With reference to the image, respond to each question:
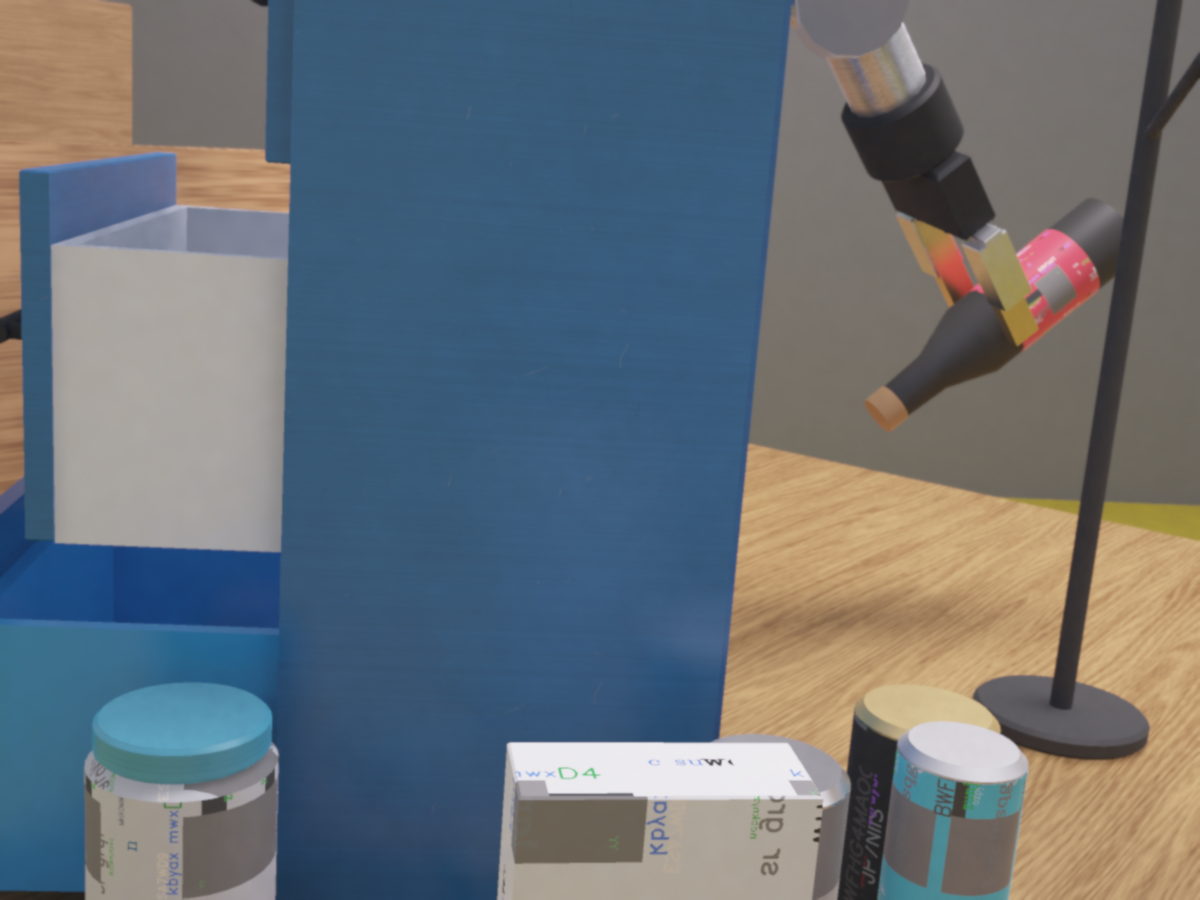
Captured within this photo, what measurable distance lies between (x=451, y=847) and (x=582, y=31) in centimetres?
37.1

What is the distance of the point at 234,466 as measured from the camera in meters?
0.63

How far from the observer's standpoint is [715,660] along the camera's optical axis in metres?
0.66

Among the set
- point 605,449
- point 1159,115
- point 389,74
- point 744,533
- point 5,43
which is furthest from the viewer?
point 5,43

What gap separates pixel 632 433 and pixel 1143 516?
12.876ft

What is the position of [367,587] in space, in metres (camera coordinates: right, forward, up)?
(-0.103, 0.633, -0.061)

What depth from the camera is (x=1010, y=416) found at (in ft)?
13.96

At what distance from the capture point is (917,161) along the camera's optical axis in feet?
3.15

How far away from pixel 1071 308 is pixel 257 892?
749 millimetres

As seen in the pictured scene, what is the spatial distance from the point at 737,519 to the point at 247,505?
8.61 inches

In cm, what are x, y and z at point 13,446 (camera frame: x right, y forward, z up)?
(-45.8, 111.3, 0.3)

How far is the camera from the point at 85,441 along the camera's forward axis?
2.028 ft

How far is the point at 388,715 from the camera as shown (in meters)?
0.65

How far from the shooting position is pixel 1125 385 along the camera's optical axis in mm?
4276

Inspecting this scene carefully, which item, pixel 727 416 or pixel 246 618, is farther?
pixel 246 618

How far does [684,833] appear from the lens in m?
0.43

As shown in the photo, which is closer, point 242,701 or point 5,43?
point 242,701
